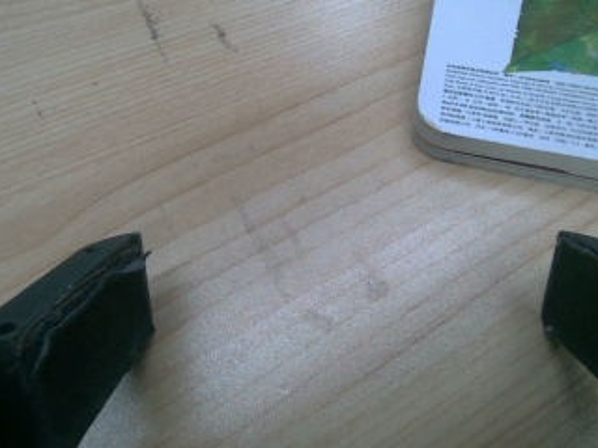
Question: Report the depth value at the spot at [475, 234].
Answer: Its depth is about 10.7 cm.

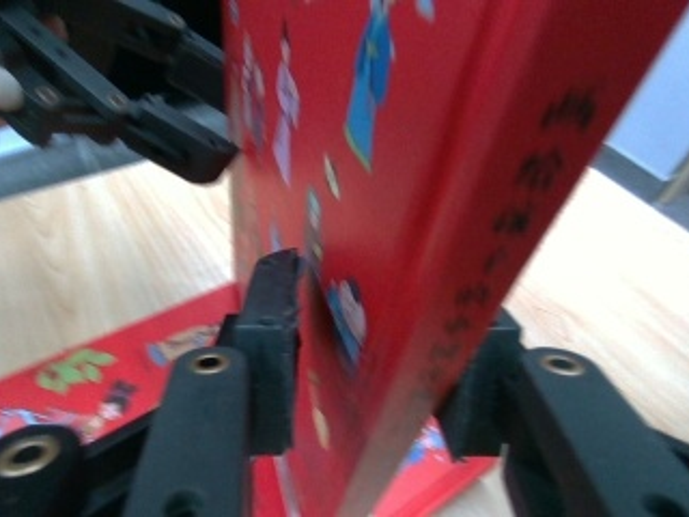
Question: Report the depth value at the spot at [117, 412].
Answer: Its depth is about 22.8 cm.

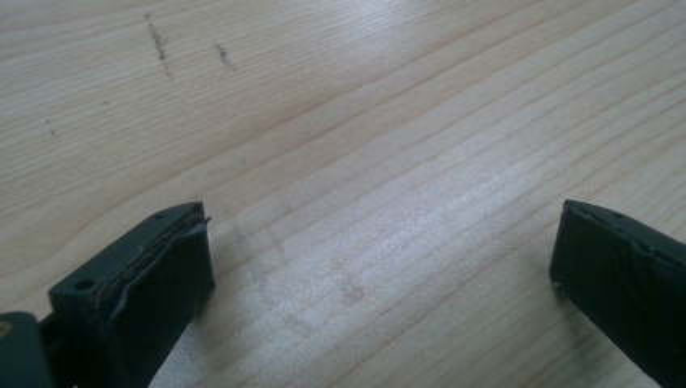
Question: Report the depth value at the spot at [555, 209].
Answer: Its depth is about 10.7 cm.

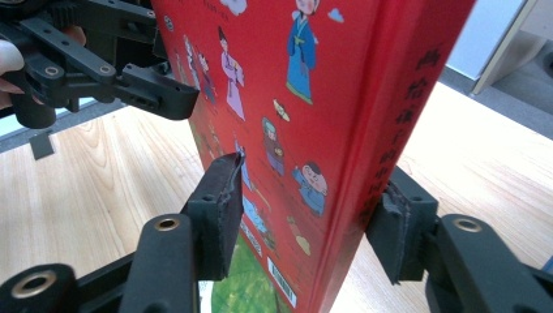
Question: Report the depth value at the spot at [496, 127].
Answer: Its depth is about 36.9 cm.

